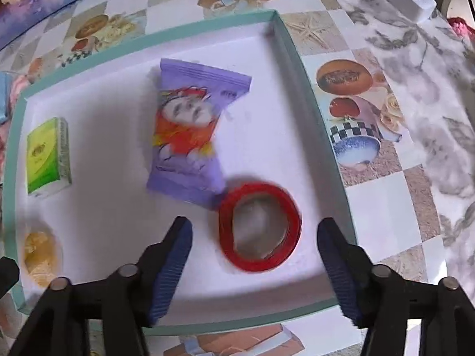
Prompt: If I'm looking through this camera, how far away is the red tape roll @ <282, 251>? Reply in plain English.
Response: 15.6 cm from the camera.

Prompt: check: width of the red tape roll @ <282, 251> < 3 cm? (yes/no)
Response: no

